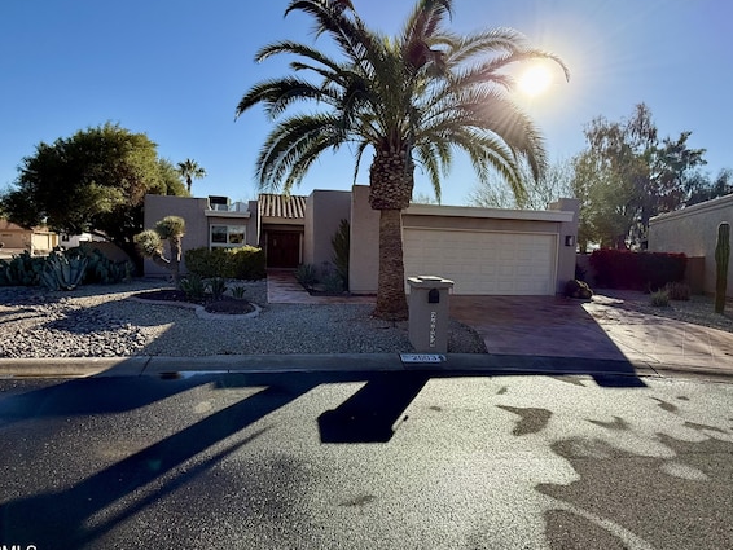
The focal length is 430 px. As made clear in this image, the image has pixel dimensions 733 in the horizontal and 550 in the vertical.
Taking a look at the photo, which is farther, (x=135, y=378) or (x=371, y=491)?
(x=135, y=378)

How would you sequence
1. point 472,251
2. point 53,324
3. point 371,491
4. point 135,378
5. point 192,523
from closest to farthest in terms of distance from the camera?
point 192,523
point 371,491
point 135,378
point 53,324
point 472,251

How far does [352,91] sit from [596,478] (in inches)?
274

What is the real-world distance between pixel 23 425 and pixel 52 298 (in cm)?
824

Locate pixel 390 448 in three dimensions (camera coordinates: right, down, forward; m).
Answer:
(0.22, 1.64, 4.11)

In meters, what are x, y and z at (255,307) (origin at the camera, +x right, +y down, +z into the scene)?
(-2.73, 0.79, 10.46)

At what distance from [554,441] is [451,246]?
425 inches

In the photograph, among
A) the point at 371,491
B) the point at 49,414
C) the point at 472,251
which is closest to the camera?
the point at 371,491

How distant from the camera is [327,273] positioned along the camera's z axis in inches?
657

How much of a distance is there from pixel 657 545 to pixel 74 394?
5863 mm

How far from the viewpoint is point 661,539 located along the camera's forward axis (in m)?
3.02

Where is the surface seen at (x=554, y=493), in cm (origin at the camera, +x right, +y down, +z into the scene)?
(148, 173, 348)

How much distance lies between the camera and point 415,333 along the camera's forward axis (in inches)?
300

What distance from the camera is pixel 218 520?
2904 millimetres

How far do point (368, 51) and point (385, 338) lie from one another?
555cm

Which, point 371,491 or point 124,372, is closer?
point 371,491

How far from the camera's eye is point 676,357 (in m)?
8.13

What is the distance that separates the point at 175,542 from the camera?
8.73 feet

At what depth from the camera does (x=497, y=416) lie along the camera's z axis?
504 cm

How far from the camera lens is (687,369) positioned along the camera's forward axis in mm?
7470

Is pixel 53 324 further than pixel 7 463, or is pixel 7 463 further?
pixel 53 324

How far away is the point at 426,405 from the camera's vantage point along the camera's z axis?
17.3 ft

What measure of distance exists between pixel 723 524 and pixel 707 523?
0.34ft
